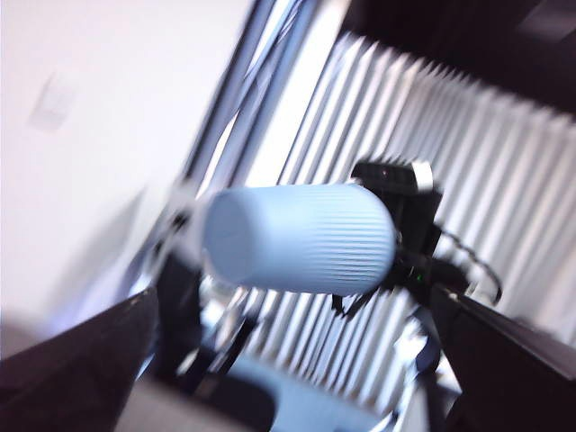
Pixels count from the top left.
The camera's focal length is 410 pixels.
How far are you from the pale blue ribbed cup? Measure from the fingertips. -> 15.5 cm
